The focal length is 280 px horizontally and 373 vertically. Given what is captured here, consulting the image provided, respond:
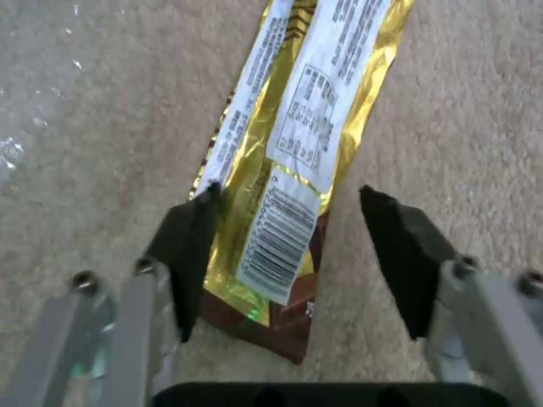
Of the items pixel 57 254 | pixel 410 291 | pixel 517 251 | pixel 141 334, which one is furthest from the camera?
pixel 517 251

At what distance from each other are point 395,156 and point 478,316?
0.087m

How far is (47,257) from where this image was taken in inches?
4.68

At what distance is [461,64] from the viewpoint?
6.03 inches

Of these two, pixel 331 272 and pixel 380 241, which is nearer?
pixel 380 241

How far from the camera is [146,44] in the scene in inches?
5.26

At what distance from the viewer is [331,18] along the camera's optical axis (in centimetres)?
12.9

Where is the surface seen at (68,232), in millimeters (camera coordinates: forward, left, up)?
(121, 90, -10)

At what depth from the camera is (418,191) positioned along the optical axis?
142mm

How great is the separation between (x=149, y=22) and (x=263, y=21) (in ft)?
0.185

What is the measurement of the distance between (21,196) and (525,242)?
247mm

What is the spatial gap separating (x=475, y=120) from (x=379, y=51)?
0.214ft

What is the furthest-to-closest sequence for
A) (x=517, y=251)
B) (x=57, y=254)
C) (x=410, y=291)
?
1. (x=517, y=251)
2. (x=57, y=254)
3. (x=410, y=291)

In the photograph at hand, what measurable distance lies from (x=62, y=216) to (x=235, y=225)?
0.077 meters

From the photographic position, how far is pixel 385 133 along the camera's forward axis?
0.142 metres

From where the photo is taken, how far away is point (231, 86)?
136 millimetres

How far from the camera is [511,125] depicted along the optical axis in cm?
15.3

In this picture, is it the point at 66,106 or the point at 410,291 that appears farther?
the point at 66,106

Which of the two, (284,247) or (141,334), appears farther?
(284,247)

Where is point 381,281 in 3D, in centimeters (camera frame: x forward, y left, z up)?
(13.4, -5.4, -2.9)

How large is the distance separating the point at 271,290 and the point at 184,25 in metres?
0.106

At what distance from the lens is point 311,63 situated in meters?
0.125

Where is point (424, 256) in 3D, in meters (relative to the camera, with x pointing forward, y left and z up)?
(0.081, -0.045, -0.012)
